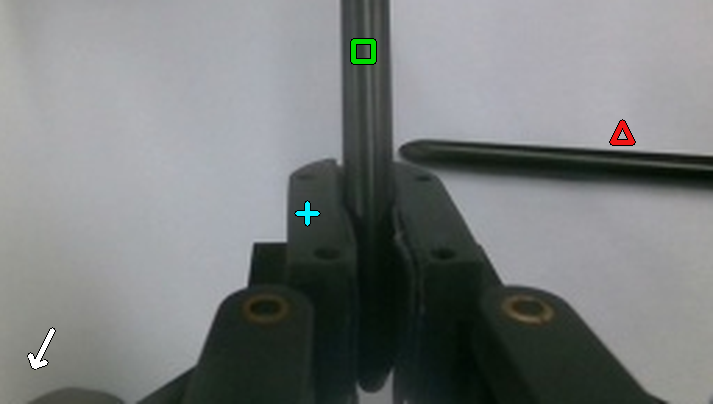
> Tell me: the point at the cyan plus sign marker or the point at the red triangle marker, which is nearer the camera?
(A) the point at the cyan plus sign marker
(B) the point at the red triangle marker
(A) the point at the cyan plus sign marker
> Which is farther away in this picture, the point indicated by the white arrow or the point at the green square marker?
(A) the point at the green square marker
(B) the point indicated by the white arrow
(B) the point indicated by the white arrow
